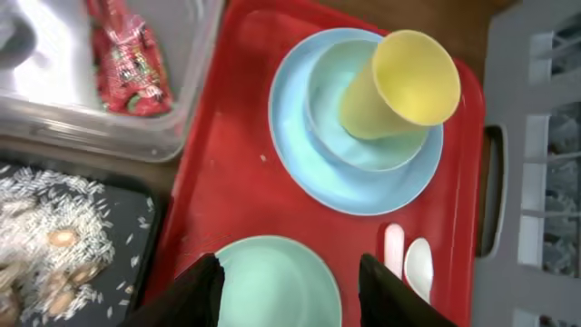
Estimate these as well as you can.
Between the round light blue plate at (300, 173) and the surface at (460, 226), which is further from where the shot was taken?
the surface at (460, 226)
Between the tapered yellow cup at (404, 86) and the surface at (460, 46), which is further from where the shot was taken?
the surface at (460, 46)
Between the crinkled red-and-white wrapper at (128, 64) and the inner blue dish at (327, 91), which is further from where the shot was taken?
the inner blue dish
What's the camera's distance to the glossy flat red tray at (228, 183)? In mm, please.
approximately 263 millimeters
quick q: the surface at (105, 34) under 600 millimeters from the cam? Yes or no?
yes
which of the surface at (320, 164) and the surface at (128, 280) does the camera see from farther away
the surface at (320, 164)
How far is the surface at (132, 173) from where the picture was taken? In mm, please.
approximately 244 millimeters
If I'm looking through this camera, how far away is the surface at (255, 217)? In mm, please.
approximately 265 millimeters
